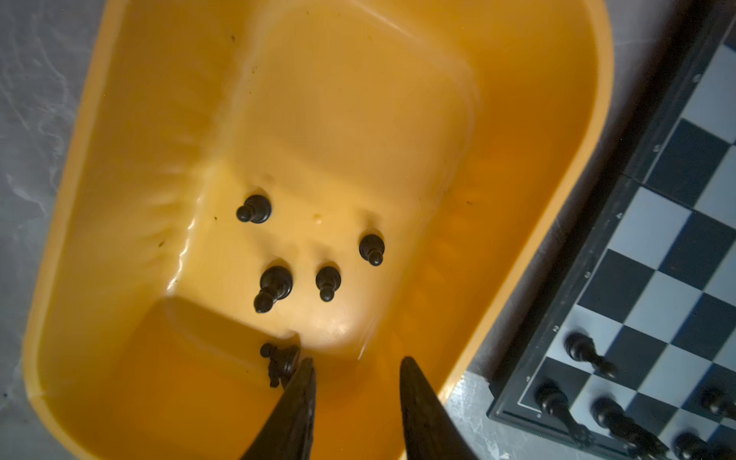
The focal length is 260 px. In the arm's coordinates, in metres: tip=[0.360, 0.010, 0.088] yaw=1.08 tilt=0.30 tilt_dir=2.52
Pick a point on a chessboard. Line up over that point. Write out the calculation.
Chessboard: at (632, 340)
Where the gripper would land: (351, 287)
Gap right in the image: about 0.176 m
Gap up in the image: about -0.028 m
Image right, in the arm's axes = (cos(yaw), sin(yaw)) = (cos(1.08), sin(1.08)) = (0.471, 0.882)
Image up, in the arm's axes = (-sin(yaw), cos(yaw)) = (-0.882, 0.471)
Move = gap right * image right + gap up * image up = 0.176 * (0.471, 0.882) + (-0.028) * (-0.882, 0.471) = (0.108, 0.142) m
Target = tip + move = (0.360, 0.010) + (0.108, 0.142) = (0.468, 0.152) m
Length of the move = sqrt(0.108^2 + 0.142^2) = 0.178 m
Lined up already (within 0.02 m)? 0.178 >= 0.02, so no
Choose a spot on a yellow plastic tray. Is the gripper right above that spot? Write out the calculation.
Yellow plastic tray: at (410, 119)
Where the gripper would land: (351, 287)
Gap right in the image: about 0.034 m
Gap up in the image: about 0.098 m
Image right, in the arm's axes = (cos(yaw), sin(yaw)) = (cos(1.08), sin(1.08)) = (0.471, 0.882)
Image up, in the arm's axes = (-sin(yaw), cos(yaw)) = (-0.882, 0.471)
Move = gap right * image right + gap up * image up = 0.034 * (0.471, 0.882) + 0.098 * (-0.882, 0.471) = (-0.070, 0.076) m
Target = tip + move = (0.360, 0.010) + (-0.070, 0.076) = (0.290, 0.086) m
Length of the move = sqrt((-0.070)^2 + 0.076^2) = 0.103 m
Lined up (within 0.02 m)? 0.103 >= 0.02, so no
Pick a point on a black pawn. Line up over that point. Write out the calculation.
Black pawn: at (579, 344)
Where the gripper would land: (351, 287)
Gap right in the image: about 0.136 m
Gap up in the image: about -0.026 m
Image right, in the arm's axes = (cos(yaw), sin(yaw)) = (cos(1.08), sin(1.08)) = (0.471, 0.882)
Image up, in the arm's axes = (-sin(yaw), cos(yaw)) = (-0.882, 0.471)
Move = gap right * image right + gap up * image up = 0.136 * (0.471, 0.882) + (-0.026) * (-0.882, 0.471) = (0.087, 0.108) m
Target = tip + move = (0.360, 0.010) + (0.087, 0.108) = (0.447, 0.118) m
Length of the move = sqrt(0.087^2 + 0.108^2) = 0.139 m
Lined up already (within 0.02 m)? 0.139 >= 0.02, so no
